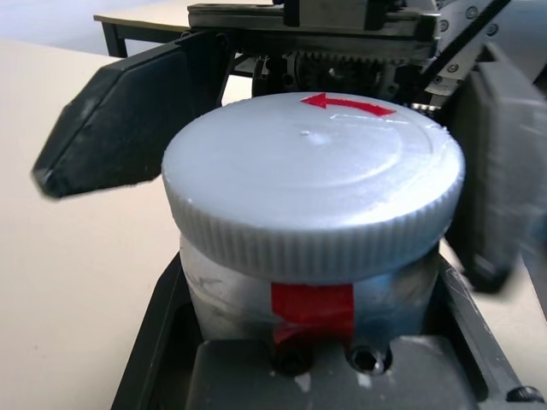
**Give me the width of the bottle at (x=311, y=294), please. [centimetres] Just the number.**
5.2

